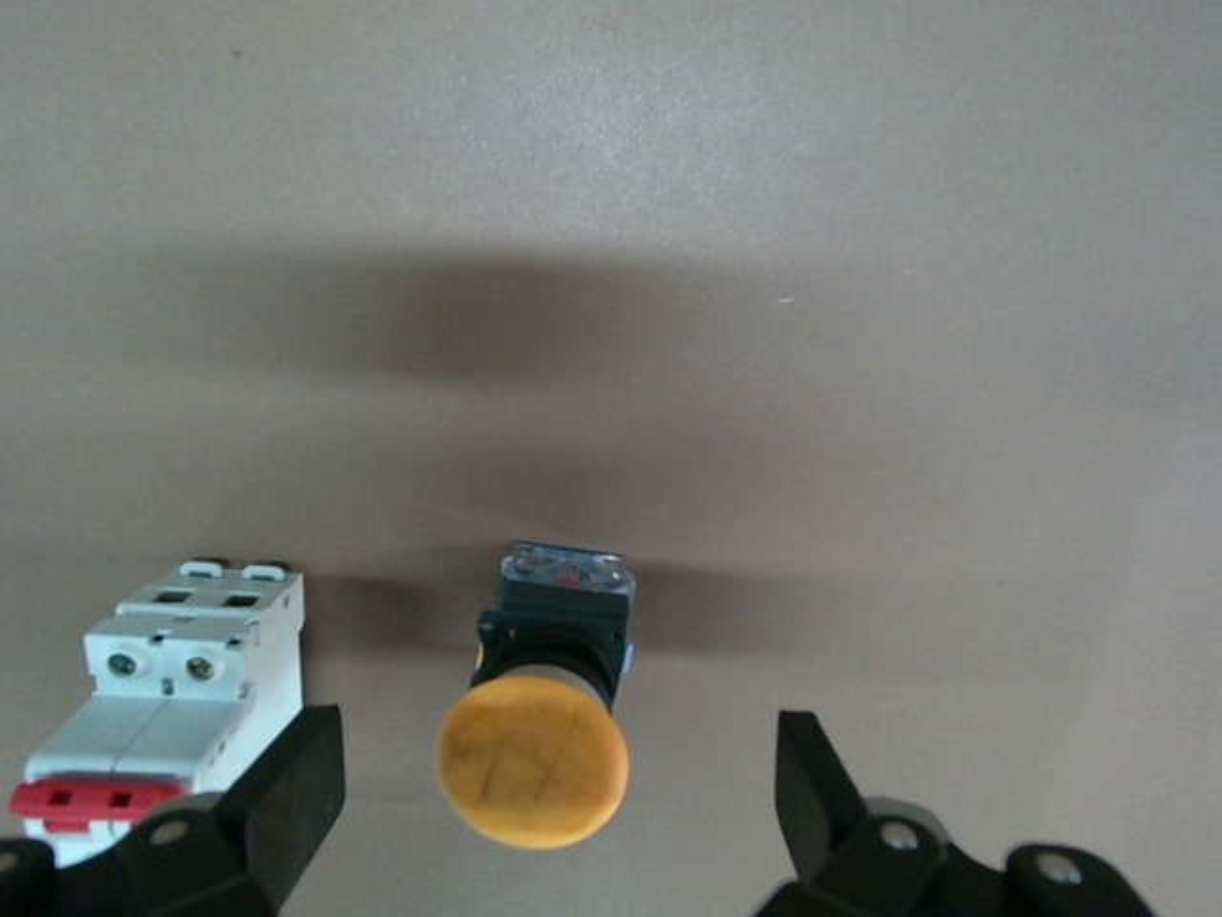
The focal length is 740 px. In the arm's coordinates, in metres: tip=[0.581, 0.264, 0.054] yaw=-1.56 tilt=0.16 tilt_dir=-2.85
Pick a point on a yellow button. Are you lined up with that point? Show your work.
Yellow button: at (531, 755)
Where the gripper would land: (567, 730)
Error right in the picture ≈ -0.007 m
Error up in the picture ≈ 0.008 m, after correcting for the viewing angle (in raw pixels, the point is below the landing spot)
Picture right, in the arm's axes = (cos(yaw), sin(yaw)) = (cos(-1.56), sin(-1.56)) = (0.011, -1.000)
Picture up, in the arm's axes = (-sin(yaw), cos(yaw)) = (1.000, 0.011)
Move = error right × picture right + error up × picture up = -0.007 × (0.011, -1.000) + 0.008 × (1.000, 0.011) = (0.008, 0.007) m
New position = tip + move = (0.581, 0.264) + (0.008, 0.007) = (0.589, 0.271) m
Distance to move = √(0.008² + 0.007²) = 0.011 m
Lined up (within 0.02 m)? 0.011 < 0.02, so yes
